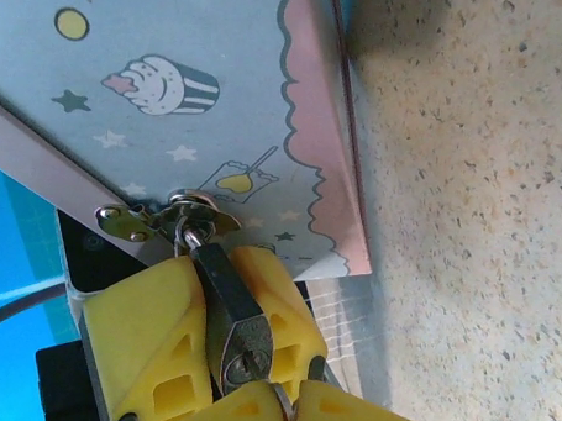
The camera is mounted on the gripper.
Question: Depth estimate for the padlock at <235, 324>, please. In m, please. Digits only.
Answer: 0.104

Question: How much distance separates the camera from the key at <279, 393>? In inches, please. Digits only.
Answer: 3.3

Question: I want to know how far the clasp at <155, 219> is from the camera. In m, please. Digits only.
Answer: 0.129

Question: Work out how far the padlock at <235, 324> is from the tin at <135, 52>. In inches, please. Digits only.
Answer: 2.3

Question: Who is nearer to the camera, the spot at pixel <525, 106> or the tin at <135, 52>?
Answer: tin at <135, 52>

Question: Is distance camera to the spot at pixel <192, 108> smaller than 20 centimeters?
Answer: Yes

